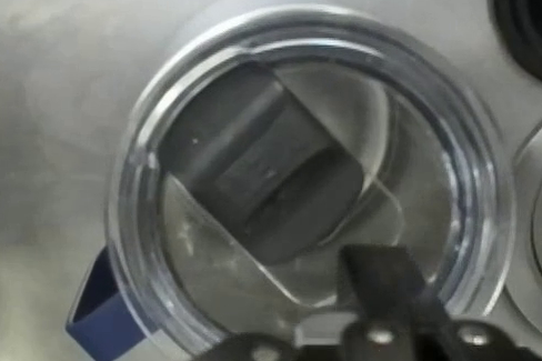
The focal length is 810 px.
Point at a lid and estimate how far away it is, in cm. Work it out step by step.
Position in the image: (309, 144)
Edge pixels: (110, 197), (492, 142)
Size in the image = sqrt((492 - 110)**2 + (197 - 142)**2) = 386 px
Actual size ~ 9.0 cm
Depth = focal length * actual size / size in the image = 810 * 9.0 / 386 = 18.9 cm
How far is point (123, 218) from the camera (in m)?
0.19
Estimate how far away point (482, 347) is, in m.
0.12
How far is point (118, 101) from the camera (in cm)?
29.4
